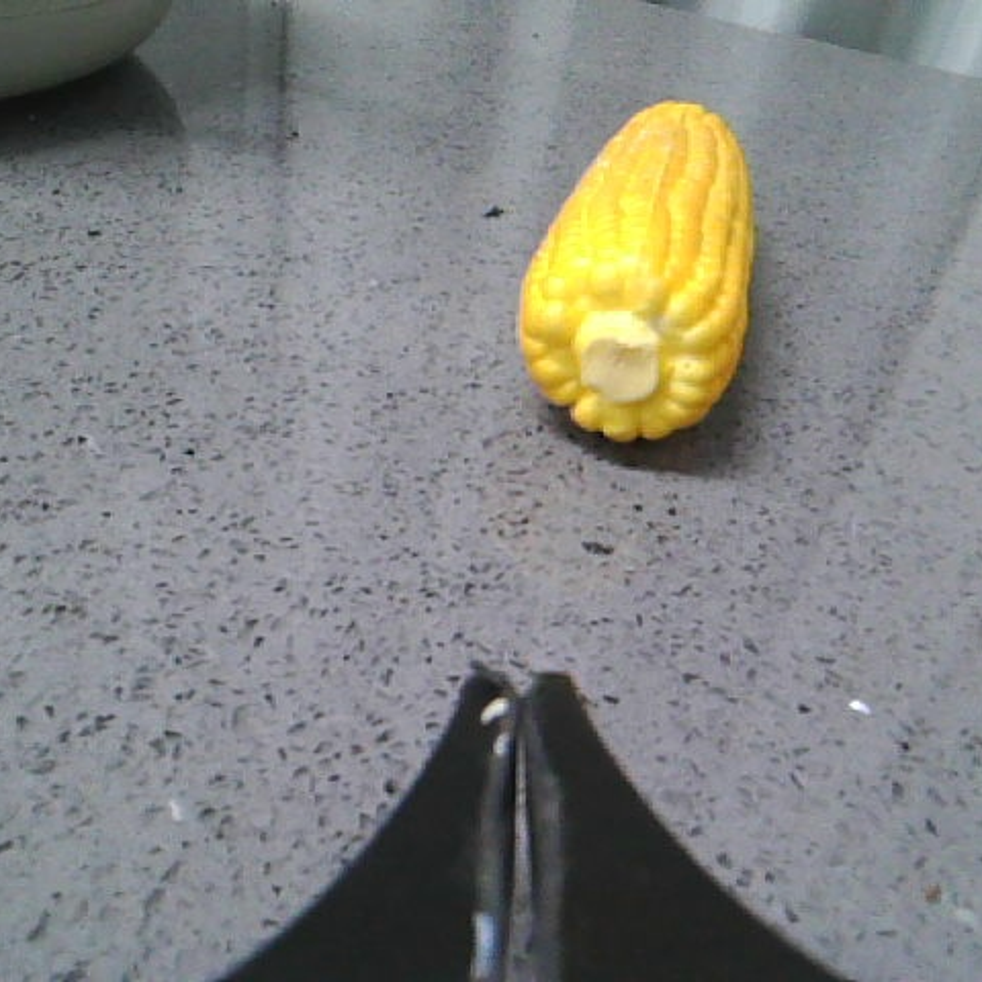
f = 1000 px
Q1. How should the jaws travel relative to themselves to get to the corn? No need to be exact. Tell me briefly.
A1. Move 3 centimeters right, 4 centimeters up and 11 centimeters forward.

